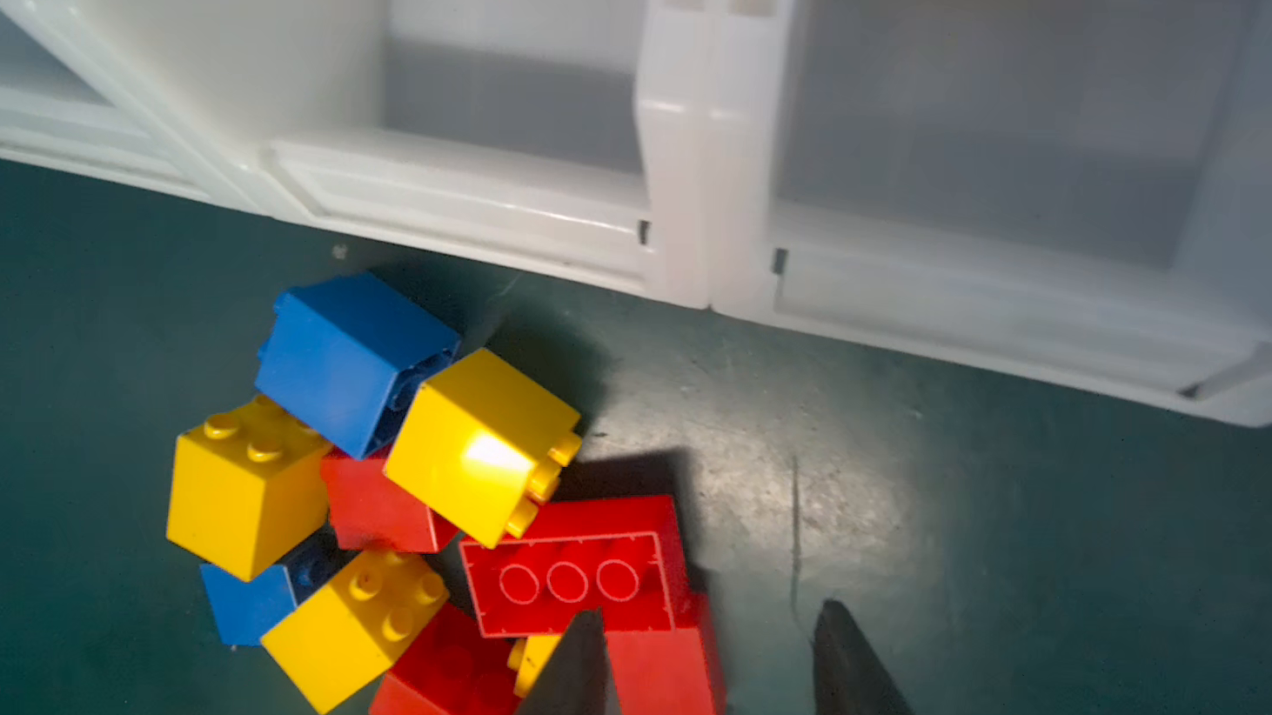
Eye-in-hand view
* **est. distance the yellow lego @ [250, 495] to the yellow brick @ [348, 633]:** 2.0 inches.
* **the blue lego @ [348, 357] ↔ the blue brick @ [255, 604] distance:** 4.6 inches.
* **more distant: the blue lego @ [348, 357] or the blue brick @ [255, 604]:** The blue brick.
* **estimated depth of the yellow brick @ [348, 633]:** 7.3 inches.
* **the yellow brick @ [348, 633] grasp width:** 1.2 inches.
